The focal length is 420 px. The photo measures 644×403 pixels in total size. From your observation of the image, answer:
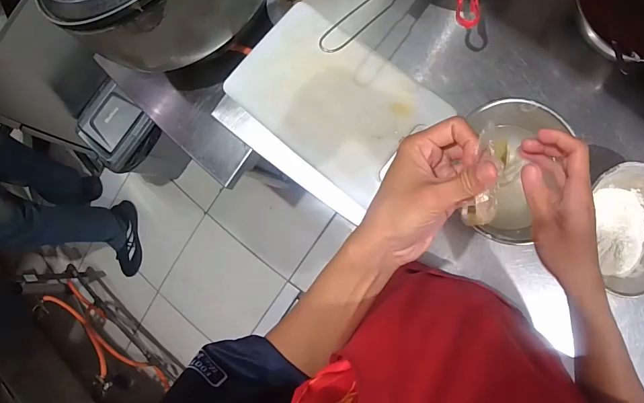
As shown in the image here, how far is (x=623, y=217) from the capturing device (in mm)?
501

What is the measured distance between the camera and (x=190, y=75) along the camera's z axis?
2.914ft

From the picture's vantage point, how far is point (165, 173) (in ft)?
5.241

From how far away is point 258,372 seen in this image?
14.89 inches

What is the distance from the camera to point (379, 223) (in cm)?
31.3

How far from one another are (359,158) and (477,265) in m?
0.230

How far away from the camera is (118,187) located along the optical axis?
1627 millimetres

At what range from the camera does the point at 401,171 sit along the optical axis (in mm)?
320

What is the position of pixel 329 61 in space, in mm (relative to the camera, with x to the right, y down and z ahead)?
(8, -213, 614)

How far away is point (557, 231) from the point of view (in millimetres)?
302

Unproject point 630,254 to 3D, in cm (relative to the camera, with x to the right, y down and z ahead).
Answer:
(44.3, 9.8, 48.2)

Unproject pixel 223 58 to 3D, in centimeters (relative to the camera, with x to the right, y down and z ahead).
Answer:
(-22.8, -30.3, 86.0)

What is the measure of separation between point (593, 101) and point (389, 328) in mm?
505

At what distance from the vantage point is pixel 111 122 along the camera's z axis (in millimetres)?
1119
